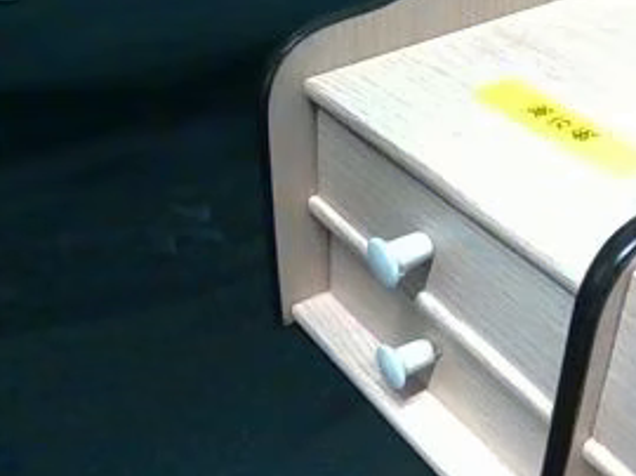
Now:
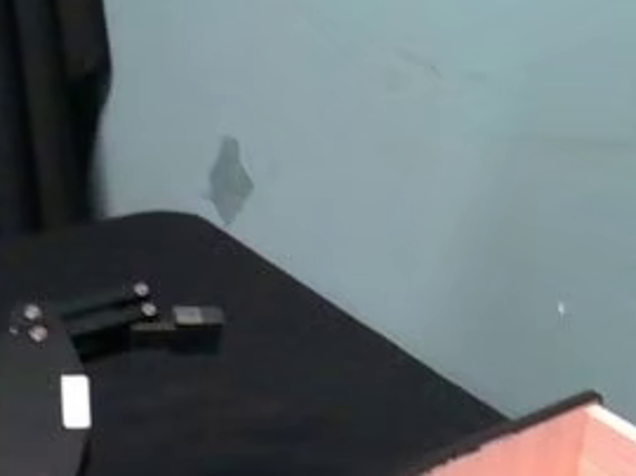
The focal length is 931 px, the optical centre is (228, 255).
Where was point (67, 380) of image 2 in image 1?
out of view
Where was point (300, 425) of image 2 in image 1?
out of view
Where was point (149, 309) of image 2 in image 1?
out of view
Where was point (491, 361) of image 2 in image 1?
out of view
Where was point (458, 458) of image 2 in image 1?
out of view
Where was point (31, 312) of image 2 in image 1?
out of view
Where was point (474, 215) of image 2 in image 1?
out of view
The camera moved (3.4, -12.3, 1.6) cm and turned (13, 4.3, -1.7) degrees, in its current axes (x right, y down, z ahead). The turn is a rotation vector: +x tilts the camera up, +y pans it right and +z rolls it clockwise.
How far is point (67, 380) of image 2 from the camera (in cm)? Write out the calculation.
Same point in image 1: out of view, so can't triangulate
Estimated depth ≈ 30.6 cm
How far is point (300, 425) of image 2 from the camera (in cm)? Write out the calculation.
Same point in image 1: out of view, so can't triangulate
Estimated depth ≈ 52.5 cm
